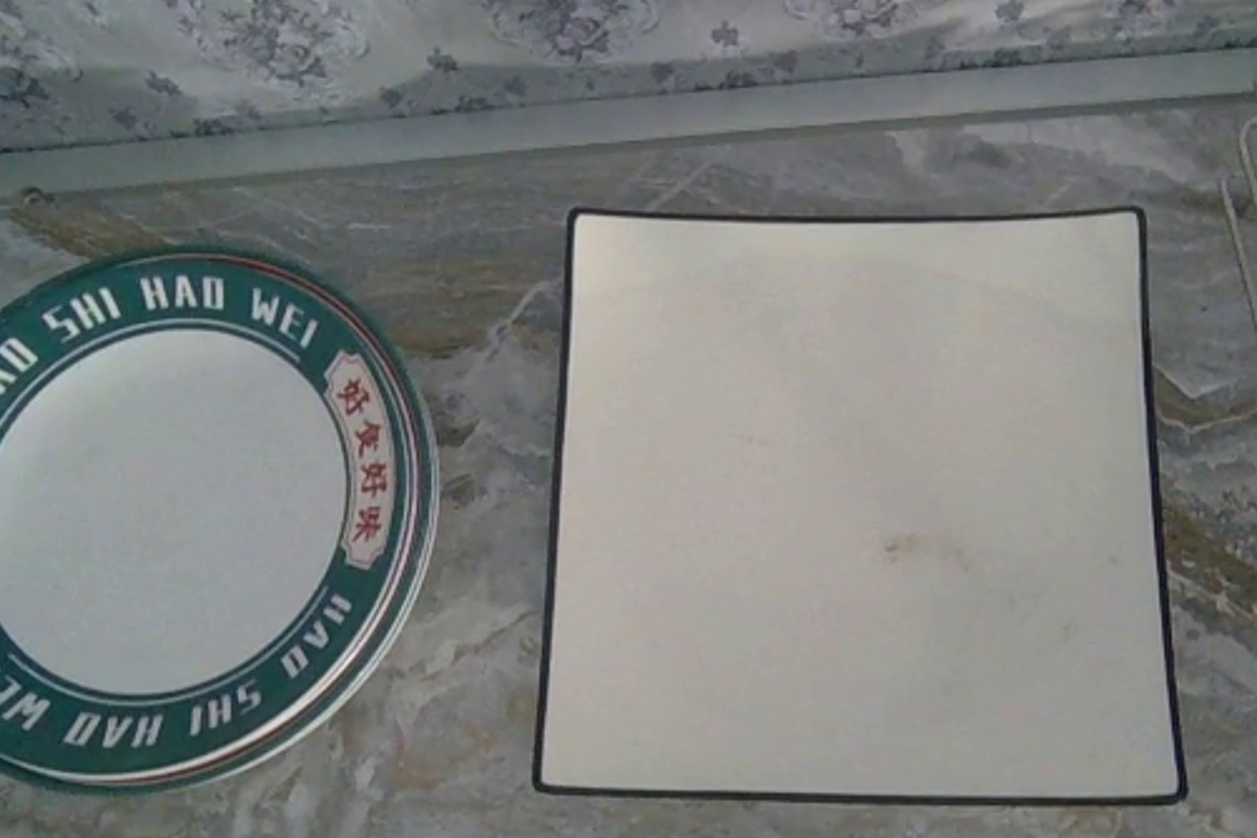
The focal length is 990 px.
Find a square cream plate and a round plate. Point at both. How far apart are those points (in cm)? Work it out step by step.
Square cream plate: pixel (856, 513), depth ≈ 36.4 cm
Round plate: pixel (176, 452), depth ≈ 35.0 cm
Gap across the image ≈ 24.5 cm
Depth gap = 36.4 - 35.0 = 1.4 cm
Straight-line distance = √(gap across the image² + depth gap²) = √(24.5² + 1.4²) = 24.5 cm
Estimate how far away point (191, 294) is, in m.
0.35
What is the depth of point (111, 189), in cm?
41.5
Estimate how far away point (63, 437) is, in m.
0.35
